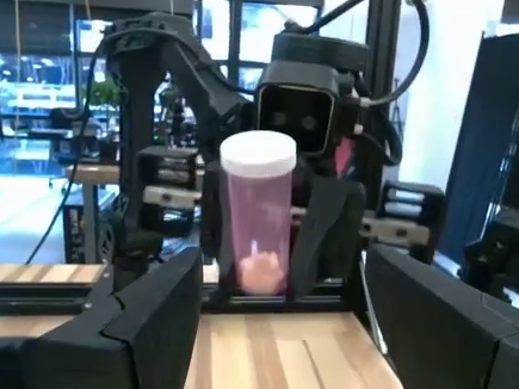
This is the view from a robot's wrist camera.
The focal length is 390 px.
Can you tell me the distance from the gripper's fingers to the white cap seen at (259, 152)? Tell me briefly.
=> The distance from the fingertips to the white cap seen at (259, 152) is 4.2 cm.
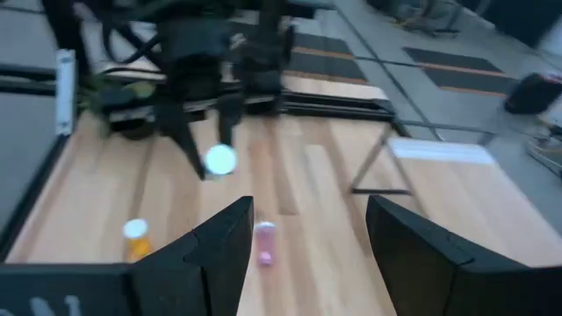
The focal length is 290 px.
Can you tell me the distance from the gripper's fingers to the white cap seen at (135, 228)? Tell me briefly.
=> The distance from the fingertips to the white cap seen at (135, 228) is 32.6 cm.
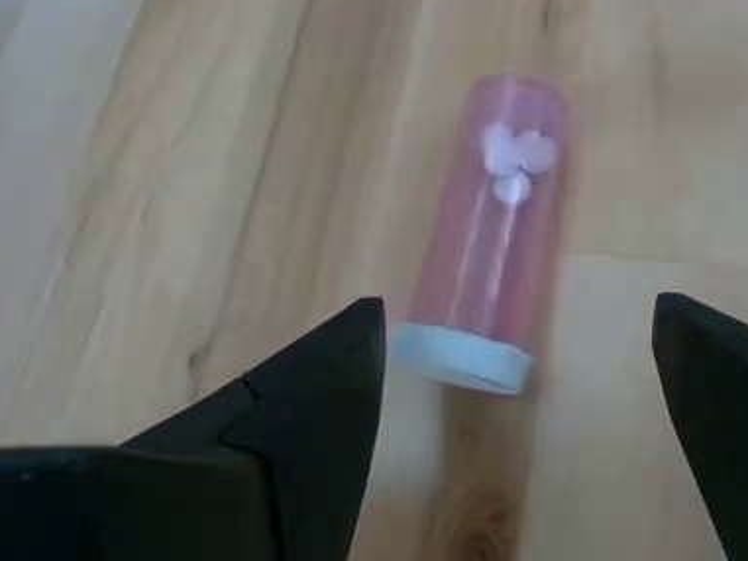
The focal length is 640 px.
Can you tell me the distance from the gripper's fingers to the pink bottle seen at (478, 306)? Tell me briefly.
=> The distance from the fingertips to the pink bottle seen at (478, 306) is 2.7 cm.
